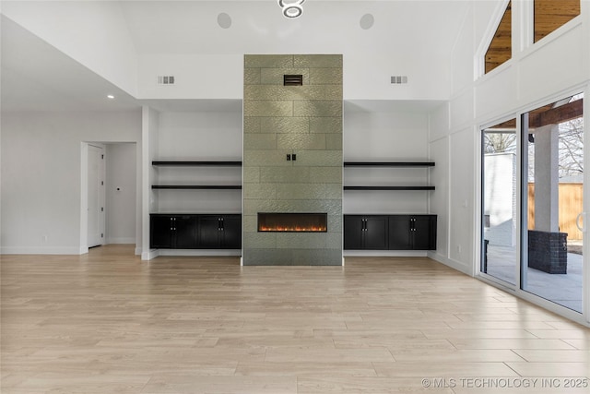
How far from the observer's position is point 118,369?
2273 millimetres

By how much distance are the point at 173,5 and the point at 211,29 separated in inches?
25.2

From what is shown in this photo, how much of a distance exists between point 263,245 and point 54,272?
3.30 m

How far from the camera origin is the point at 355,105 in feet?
20.6

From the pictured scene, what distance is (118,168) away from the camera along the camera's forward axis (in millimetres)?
8383

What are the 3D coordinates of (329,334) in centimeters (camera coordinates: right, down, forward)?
(30, 119, 284)

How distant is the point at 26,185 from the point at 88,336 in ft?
19.0

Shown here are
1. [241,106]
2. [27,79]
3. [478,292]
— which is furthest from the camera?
[241,106]

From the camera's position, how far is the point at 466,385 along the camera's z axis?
2086 mm

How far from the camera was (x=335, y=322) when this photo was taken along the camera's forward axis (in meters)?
3.13

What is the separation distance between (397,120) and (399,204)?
176 centimetres

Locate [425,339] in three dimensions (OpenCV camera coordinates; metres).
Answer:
(1.10, 1.19, 2.76)

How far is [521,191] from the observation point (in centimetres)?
399

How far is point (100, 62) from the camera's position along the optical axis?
15.7ft

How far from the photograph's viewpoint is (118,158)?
835 centimetres

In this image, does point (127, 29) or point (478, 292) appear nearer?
point (478, 292)

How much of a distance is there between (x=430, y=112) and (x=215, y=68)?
14.2 feet

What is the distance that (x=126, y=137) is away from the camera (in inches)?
273

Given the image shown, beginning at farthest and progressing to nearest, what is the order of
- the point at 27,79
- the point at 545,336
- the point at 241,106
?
the point at 241,106 > the point at 27,79 > the point at 545,336

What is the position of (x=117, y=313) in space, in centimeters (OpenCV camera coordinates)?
(-181, 119, 335)

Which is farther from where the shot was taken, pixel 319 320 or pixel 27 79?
pixel 27 79

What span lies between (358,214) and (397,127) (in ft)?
6.79
